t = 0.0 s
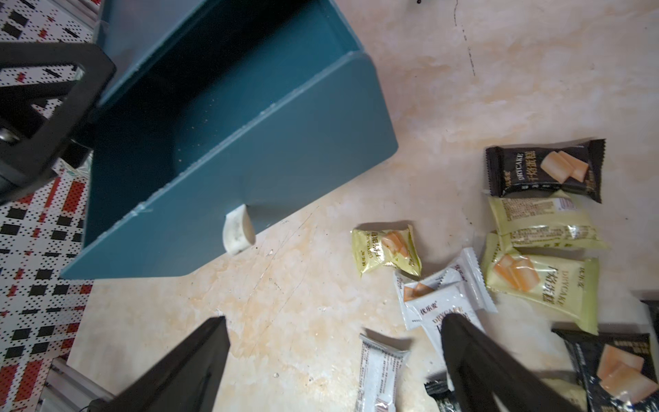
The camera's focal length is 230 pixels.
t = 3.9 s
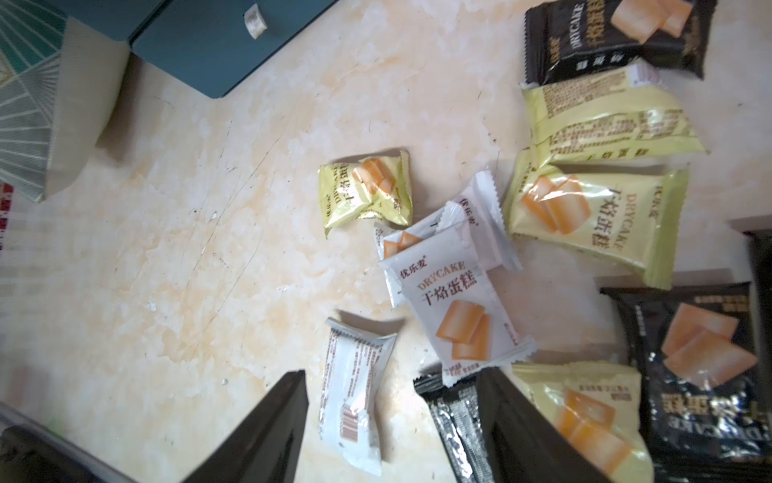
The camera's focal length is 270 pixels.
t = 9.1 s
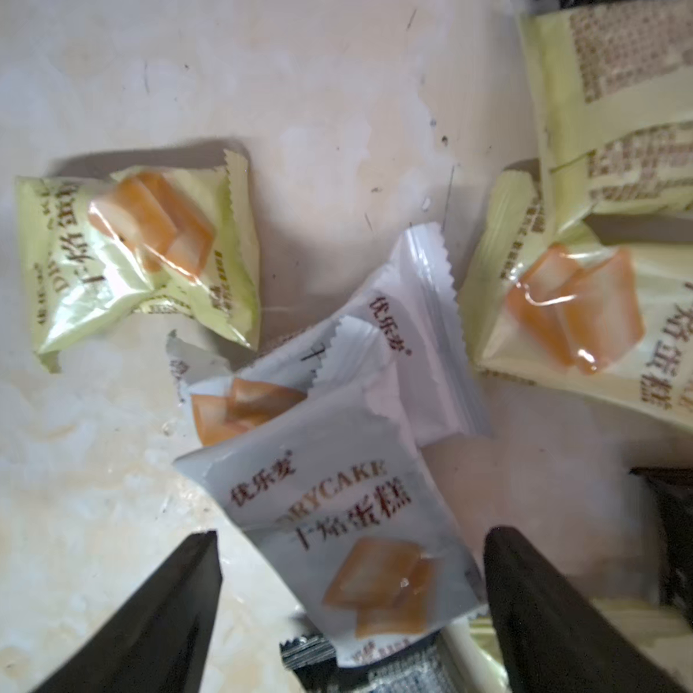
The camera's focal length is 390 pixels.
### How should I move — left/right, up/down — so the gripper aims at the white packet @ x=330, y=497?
0.4 centimeters to the left / 1.7 centimeters up

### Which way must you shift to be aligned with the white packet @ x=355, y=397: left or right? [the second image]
left

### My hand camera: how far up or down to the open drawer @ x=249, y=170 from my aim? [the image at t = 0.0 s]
5.2 centimeters up

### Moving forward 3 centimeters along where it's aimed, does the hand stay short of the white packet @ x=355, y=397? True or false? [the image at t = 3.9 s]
true

